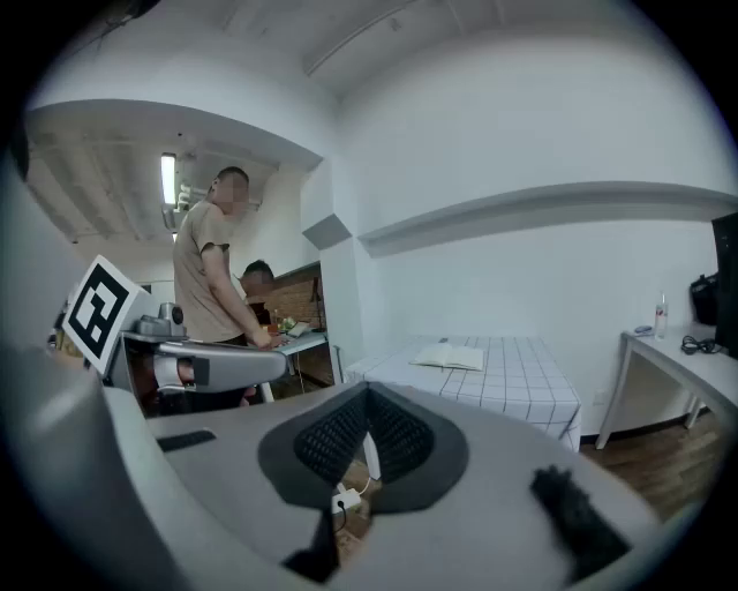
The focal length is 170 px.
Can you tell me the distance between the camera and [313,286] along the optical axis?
63.91 inches

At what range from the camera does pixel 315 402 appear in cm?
8.2

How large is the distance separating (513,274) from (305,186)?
1.595 meters

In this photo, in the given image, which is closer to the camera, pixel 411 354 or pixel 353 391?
pixel 353 391

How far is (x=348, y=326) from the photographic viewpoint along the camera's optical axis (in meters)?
1.252

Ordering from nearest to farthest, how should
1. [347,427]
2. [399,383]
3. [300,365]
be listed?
[347,427] < [399,383] < [300,365]

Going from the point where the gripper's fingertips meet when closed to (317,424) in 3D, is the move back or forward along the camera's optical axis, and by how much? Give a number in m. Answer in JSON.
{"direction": "back", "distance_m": 0.044}

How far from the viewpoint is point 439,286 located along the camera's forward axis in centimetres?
103.1

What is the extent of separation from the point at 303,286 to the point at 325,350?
748mm

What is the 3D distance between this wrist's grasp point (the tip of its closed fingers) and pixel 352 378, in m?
0.654

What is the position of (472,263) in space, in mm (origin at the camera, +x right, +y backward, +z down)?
(577, -903, -175)

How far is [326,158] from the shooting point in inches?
42.80

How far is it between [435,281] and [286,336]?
1.310 metres

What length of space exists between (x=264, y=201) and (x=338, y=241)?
80.53 inches

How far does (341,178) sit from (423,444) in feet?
4.642

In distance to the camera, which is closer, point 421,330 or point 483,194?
point 483,194

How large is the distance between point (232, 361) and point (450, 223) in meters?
1.132

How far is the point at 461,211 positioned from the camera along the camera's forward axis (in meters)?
0.876

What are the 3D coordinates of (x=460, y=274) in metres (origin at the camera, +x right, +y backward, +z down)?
(0.524, -0.948, -0.119)

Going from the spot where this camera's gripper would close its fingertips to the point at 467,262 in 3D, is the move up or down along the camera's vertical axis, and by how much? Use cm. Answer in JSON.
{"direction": "up", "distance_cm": 23.6}

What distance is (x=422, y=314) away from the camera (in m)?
1.112

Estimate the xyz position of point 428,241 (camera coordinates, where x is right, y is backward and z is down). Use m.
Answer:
(0.363, -1.047, -0.333)

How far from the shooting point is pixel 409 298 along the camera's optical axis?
3.799ft

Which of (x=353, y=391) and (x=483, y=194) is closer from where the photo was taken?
(x=353, y=391)

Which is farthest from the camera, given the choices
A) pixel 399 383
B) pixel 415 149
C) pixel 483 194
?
pixel 415 149

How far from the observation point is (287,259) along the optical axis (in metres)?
1.869

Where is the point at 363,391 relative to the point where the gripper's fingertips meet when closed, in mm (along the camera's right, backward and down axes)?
(3, 5, 8)
